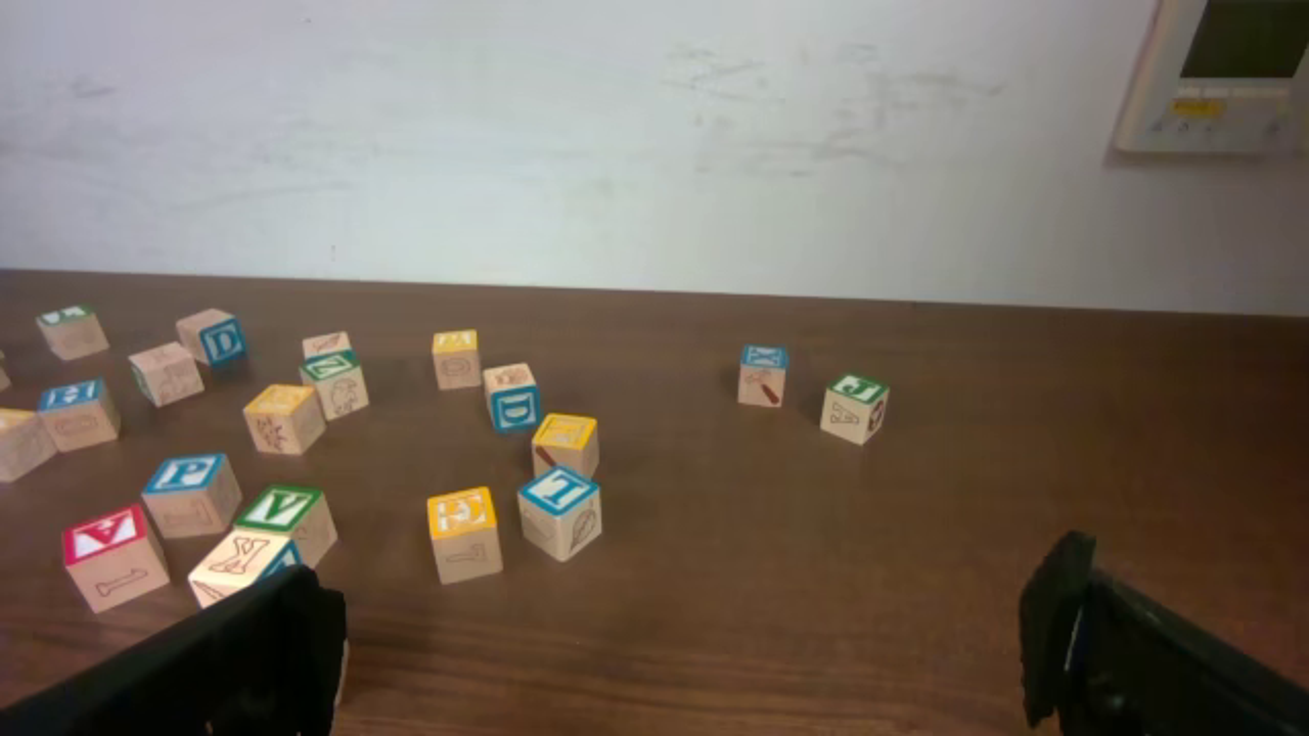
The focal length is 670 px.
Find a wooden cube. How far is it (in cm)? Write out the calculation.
Position in the image: (115, 565)
Endpoints: (98, 518), (130, 600)
Size in pixels = sqrt((130 - 98)**2 + (600 - 518)**2) = 88 px
Real size ~ 4.2 cm
Distance = focal length * real size / size in pixels = 670 * 4.2 / 88 = 32.0 cm
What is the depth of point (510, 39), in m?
0.54
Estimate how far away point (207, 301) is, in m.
0.61
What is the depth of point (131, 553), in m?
0.31
